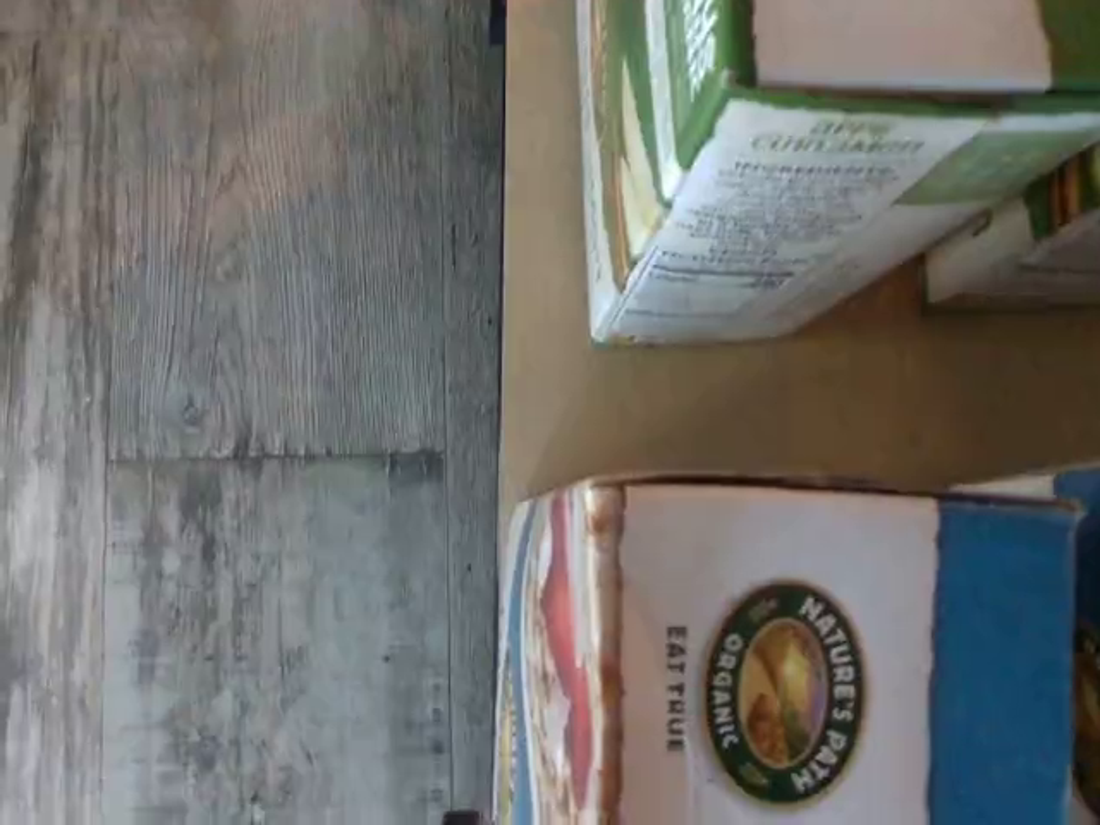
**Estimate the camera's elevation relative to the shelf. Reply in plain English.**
The lens's height over the shelf is 33.2 centimeters.

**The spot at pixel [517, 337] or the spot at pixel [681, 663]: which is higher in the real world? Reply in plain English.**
Of the spot at pixel [517, 337] and the spot at pixel [681, 663], the spot at pixel [681, 663] is higher.

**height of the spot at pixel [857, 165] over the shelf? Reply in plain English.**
Measured up from the shelf, the spot at pixel [857, 165] is at 17.6 centimeters.

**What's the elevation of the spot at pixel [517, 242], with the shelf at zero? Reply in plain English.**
Relative to the shelf, the height of the spot at pixel [517, 242] is 0.0 centimeters.

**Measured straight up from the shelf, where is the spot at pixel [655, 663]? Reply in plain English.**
Measured up from the shelf, the spot at pixel [655, 663] is at 19.6 centimeters.

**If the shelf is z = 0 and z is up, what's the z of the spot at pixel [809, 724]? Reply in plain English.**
Relative to the shelf, the height of the spot at pixel [809, 724] is 19.5 centimeters.

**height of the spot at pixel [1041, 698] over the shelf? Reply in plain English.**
Measured up from the shelf, the spot at pixel [1041, 698] is at 19.5 centimeters.

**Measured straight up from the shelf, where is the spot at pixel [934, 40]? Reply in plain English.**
Measured up from the shelf, the spot at pixel [934, 40] is at 19.9 centimeters.

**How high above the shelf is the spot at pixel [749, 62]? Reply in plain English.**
Measured up from the shelf, the spot at pixel [749, 62] is at 20.1 centimeters.

